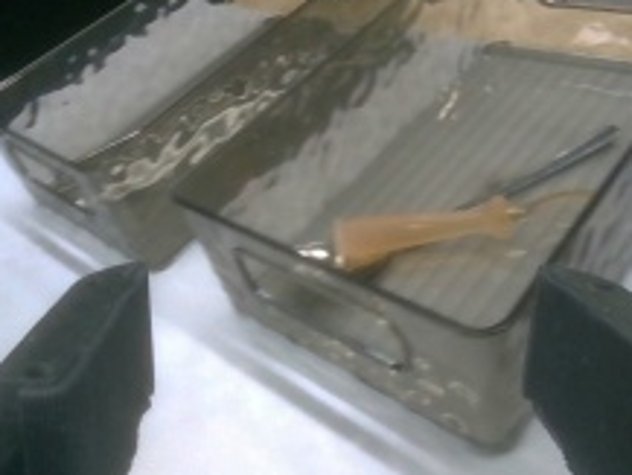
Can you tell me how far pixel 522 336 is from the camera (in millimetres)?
194

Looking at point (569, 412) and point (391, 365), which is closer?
point (569, 412)

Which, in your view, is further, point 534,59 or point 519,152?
point 534,59

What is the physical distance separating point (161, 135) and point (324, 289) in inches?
5.66

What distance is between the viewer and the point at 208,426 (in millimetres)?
270

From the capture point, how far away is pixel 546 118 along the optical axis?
361 millimetres

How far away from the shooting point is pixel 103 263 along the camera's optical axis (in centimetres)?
36.7

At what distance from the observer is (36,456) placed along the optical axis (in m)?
0.06

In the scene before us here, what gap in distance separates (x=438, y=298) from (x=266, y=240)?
3.80 inches

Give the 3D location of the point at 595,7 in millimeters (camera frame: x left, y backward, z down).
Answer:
(-158, -374, -131)

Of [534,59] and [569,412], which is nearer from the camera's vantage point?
[569,412]

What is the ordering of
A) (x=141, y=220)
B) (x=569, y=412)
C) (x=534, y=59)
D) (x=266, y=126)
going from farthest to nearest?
1. (x=534, y=59)
2. (x=141, y=220)
3. (x=266, y=126)
4. (x=569, y=412)

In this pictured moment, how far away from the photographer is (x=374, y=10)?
410 millimetres

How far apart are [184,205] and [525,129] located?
20.2 centimetres

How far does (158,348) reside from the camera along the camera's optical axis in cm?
30.9

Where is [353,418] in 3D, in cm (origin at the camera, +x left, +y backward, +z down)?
(-1.5, -25.7, 7.4)

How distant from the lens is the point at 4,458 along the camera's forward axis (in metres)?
0.06

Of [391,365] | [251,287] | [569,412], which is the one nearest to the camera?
[569,412]

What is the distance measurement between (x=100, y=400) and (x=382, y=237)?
0.24 meters

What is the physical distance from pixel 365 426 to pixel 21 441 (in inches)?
8.09

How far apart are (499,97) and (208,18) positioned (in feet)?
0.79

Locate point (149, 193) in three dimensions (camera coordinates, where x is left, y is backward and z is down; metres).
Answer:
(0.087, -0.326, -0.023)

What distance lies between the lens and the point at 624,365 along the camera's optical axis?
7.6 cm
